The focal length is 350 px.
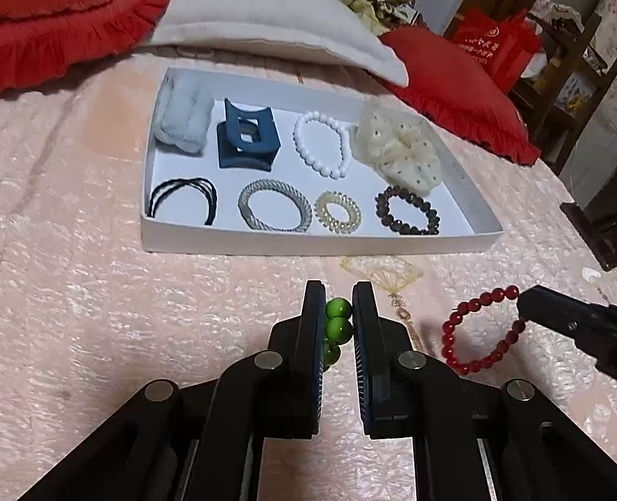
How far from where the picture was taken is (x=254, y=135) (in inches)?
11.36

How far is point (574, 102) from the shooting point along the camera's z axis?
40.52 inches

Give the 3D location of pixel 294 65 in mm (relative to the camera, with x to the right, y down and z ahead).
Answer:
(-25, -273, 474)

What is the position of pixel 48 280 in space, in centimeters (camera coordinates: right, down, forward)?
(-16.0, 2.3, 17.4)

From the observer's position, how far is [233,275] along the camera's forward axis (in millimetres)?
231

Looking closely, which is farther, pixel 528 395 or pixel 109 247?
pixel 109 247

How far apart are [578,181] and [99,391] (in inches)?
74.04

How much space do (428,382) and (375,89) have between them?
1.714ft

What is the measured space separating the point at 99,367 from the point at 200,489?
15.0 cm

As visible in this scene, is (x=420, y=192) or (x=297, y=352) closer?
(x=297, y=352)

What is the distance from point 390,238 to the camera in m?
0.267

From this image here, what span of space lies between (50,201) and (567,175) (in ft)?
5.925

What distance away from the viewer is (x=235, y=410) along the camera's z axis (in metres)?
0.067

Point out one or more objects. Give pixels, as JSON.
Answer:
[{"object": "red bead bracelet", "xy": [478, 331]}]

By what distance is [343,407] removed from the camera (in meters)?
0.199

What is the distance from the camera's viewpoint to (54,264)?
0.595 feet

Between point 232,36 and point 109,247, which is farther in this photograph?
point 232,36

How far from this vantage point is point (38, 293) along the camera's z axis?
16.7 centimetres
